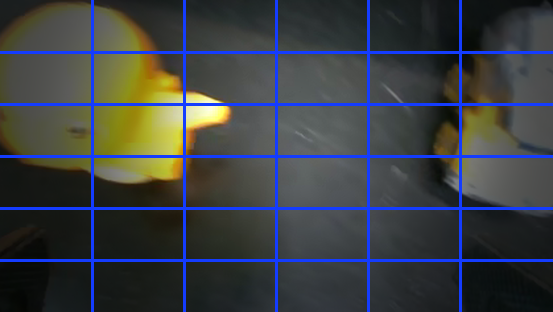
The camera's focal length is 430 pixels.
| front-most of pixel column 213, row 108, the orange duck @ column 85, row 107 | the orange duck @ column 85, row 107 |
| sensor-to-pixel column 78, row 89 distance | 154 millimetres |
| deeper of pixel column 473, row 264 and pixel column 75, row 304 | pixel column 75, row 304 |
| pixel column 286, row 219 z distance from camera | 274 millimetres |
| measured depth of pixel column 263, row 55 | 315 millimetres |
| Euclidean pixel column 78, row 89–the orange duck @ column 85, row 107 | 7 millimetres |
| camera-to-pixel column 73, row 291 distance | 249 millimetres |
